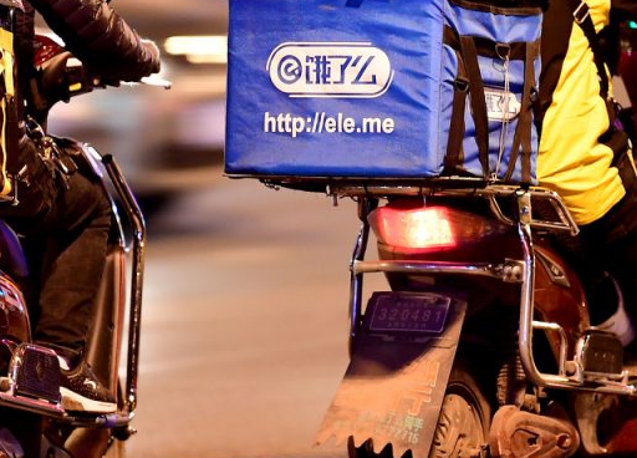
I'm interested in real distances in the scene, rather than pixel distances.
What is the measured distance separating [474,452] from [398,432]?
1.85 feet

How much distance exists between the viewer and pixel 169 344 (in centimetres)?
1925

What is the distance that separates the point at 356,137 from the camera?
11086 millimetres

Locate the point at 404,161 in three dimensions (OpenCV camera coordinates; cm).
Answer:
(21, -16, 1097)

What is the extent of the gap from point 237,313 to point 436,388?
9.26 metres

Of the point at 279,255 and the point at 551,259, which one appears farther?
the point at 279,255

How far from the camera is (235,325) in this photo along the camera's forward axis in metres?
20.0

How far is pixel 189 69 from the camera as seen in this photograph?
23.5 metres

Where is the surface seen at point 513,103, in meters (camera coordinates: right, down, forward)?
(0.48, -0.31, 11.31)

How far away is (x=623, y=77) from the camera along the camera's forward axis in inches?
511

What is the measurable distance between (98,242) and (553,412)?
129 cm

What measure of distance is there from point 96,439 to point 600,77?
164cm

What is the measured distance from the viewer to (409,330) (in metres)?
11.6

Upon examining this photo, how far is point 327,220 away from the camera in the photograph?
26.5m

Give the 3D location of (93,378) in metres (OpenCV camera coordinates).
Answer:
(-0.59, 0.39, 11.98)

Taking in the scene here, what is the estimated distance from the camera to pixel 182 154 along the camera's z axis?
23599mm

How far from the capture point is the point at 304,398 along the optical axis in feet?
55.8

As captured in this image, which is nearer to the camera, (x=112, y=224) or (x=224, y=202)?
(x=112, y=224)

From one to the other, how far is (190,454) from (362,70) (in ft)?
14.9

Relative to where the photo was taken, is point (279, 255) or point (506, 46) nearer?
point (506, 46)

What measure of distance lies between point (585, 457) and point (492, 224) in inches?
39.5
